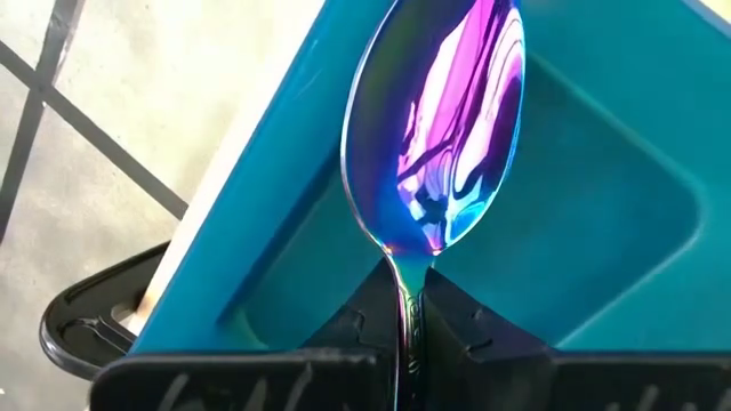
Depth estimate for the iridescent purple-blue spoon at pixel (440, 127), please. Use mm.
86 millimeters

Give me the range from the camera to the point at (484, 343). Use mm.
60 millimeters

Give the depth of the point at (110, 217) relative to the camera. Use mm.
1320 millimeters

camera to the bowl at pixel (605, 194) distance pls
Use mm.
121 millimeters

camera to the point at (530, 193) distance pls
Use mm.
127 millimeters

